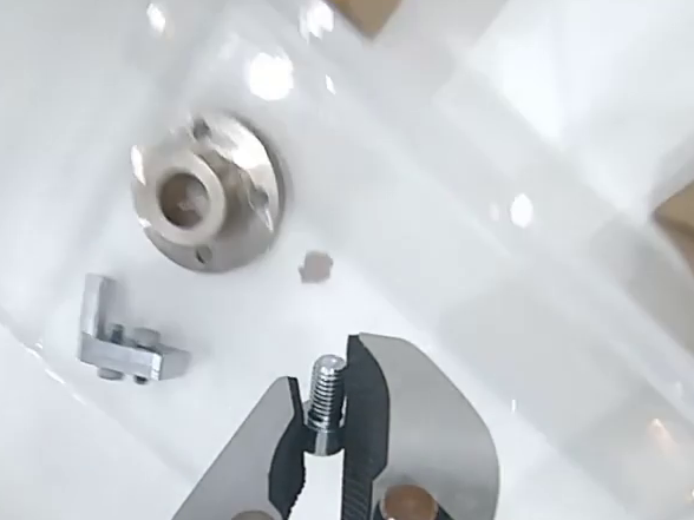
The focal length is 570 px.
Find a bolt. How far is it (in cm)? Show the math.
Pixel: (323, 428)
Edges: (322, 455), (325, 354)
Apparent span = sqrt((325 - 322)^2 + (455 - 354)^2) = 101 px
Physical span: about 2.1 cm
Distance from the camera = focal length * physical span / apparent span = 570 * 2.1 / 101 = 11.9 cm
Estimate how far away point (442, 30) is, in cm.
17.9
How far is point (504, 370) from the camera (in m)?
0.218
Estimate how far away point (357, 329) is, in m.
0.224
